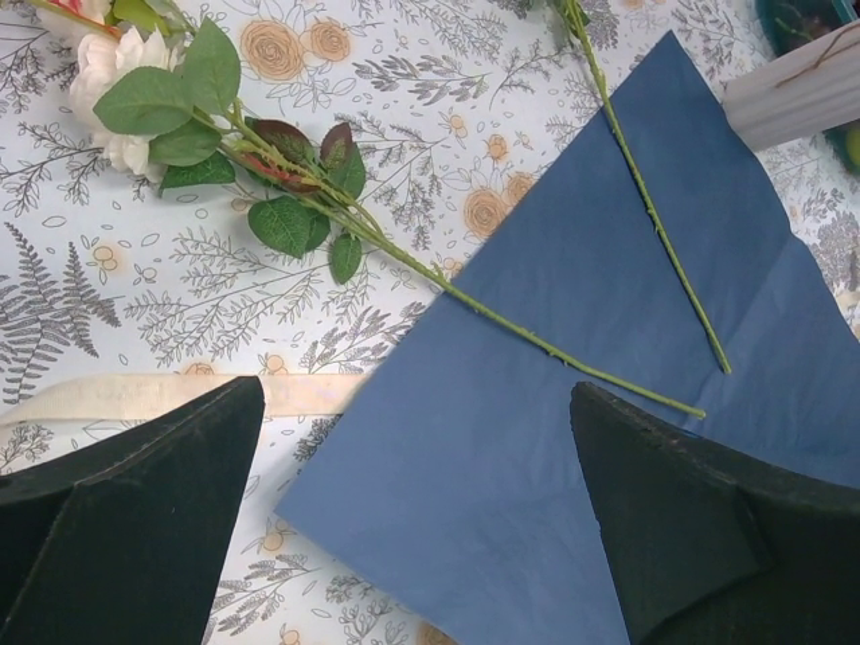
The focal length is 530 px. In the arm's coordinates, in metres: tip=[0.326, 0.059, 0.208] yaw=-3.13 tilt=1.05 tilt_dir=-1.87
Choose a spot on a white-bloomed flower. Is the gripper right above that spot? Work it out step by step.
White-bloomed flower: at (105, 59)
Spot straight below the gripper: (270, 383)
Gap right in the image ≈ -0.094 m
Gap up in the image ≈ 0.156 m
Image right, in the arm's axes = (cos(yaw), sin(yaw)) = (cos(-3.13), sin(-3.13)) = (-1.000, -0.012)
Image up, in the arm's axes = (-sin(yaw), cos(yaw)) = (0.012, -1.000)
Move = gap right × image right + gap up × image up = -0.094 × (-1.000, -0.012) + 0.156 × (0.012, -1.000) = (0.096, -0.155) m
New position = tip + move = (0.326, 0.059) + (0.096, -0.155) = (0.422, -0.096) m
Distance to move = √(0.096² + (-0.155)²) = 0.182 m
Lined up (within 0.02 m)? 0.182 ≥ 0.02, so no
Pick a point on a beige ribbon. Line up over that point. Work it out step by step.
Beige ribbon: at (117, 397)
Spot straight below the gripper: (270, 383)
Gap right in the image ≈ -0.081 m
Gap up in the image ≈ -0.008 m
Image right, in the arm's axes = (cos(yaw), sin(yaw)) = (cos(-3.13), sin(-3.13)) = (-1.000, -0.012)
Image up, in the arm's axes = (-sin(yaw), cos(yaw)) = (0.012, -1.000)
Move = gap right × image right + gap up × image up = -0.081 × (-1.000, -0.012) + (-0.008) × (0.012, -1.000) = (0.081, 0.009) m
New position = tip + move = (0.326, 0.059) + (0.081, 0.009) = (0.407, 0.068) m
Distance to move = √(0.081² + 0.009²) = 0.081 m
Lined up before moving (within 0.02 m)? 0.081 ≥ 0.02, so no
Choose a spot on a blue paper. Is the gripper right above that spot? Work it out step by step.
Blue paper: at (470, 523)
Spot straight below the gripper: (270, 383)
Gap right in the image ≈ 0.133 m
Gap up in the image ≈ -0.095 m
Image right, in the arm's axes = (cos(yaw), sin(yaw)) = (cos(-3.13), sin(-3.13)) = (-1.000, -0.012)
Image up, in the arm's axes = (-sin(yaw), cos(yaw)) = (0.012, -1.000)
Move = gap right × image right + gap up × image up = 0.133 × (-1.000, -0.012) + (-0.095) × (0.012, -1.000) = (-0.134, 0.093) m
New position = tip + move = (0.326, 0.059) + (-0.134, 0.093) = (0.192, 0.152) m
Distance to move = √((-0.134)² + 0.093²) = 0.163 m
Lined up (within 0.02 m)? 0.163 ≥ 0.02, so no
